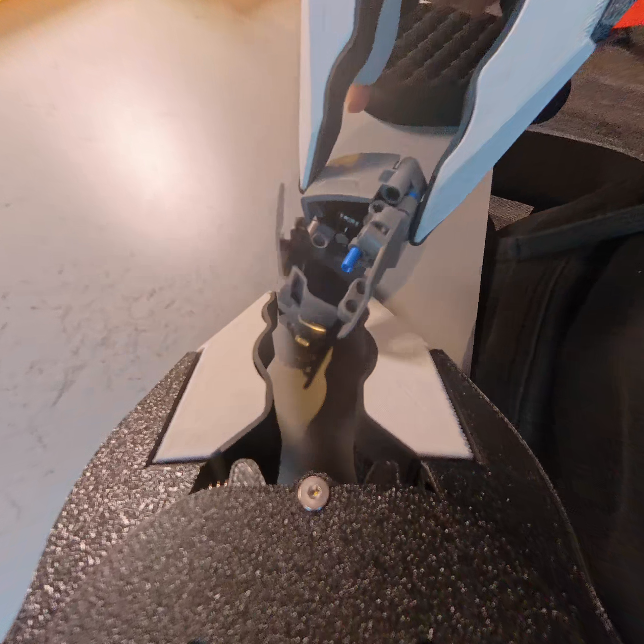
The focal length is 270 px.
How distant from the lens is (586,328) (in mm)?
105

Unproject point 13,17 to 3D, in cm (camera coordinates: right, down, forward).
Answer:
(-26.6, -26.2, 23.3)

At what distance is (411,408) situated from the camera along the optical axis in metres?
0.074

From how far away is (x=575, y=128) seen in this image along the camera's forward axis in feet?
4.053

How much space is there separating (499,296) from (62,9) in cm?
43.2

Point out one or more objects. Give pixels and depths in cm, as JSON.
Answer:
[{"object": "pale grey table", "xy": [104, 209], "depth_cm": 18.0}, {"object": "small grey brick-built assembly", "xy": [352, 237], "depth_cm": 10.1}, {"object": "blue pin", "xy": [350, 259], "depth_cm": 9.2}]

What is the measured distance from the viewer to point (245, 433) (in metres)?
0.067

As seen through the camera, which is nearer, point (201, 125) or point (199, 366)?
point (199, 366)

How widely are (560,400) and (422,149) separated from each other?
0.646ft

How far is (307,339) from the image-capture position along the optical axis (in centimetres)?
11.7

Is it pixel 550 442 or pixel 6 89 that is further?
pixel 6 89

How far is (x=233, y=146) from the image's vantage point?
0.203 meters

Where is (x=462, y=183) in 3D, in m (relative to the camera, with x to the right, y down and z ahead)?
(0.048, -0.047, 0.093)

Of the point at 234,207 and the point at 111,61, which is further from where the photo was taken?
the point at 111,61

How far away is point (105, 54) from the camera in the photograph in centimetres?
22.5

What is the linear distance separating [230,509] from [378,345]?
6.6 centimetres

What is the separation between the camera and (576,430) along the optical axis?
0.098 metres

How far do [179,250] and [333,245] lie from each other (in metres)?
0.119
